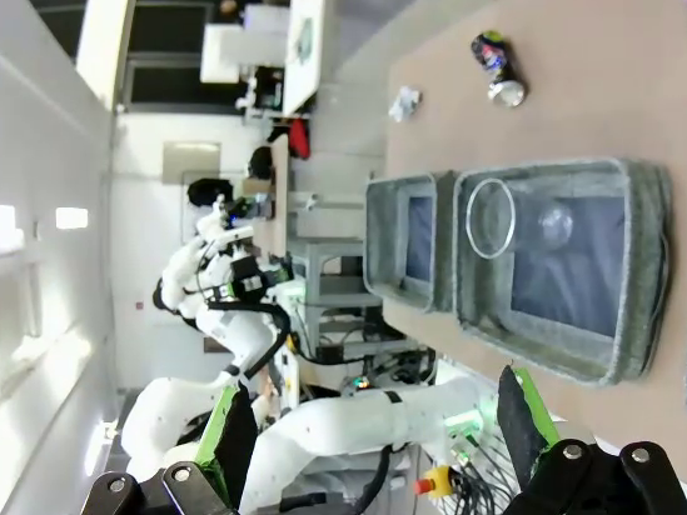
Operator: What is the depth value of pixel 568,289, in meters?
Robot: approx. 0.510 meters
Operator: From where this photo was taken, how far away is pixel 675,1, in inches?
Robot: approx. 12.8 inches
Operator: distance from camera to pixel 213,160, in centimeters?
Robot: approx. 600.0 centimeters
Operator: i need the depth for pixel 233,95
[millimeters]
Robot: approx. 5979 millimeters
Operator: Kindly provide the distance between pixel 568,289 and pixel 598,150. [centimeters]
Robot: approx. 17.0 centimeters
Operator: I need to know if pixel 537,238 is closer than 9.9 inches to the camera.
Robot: no
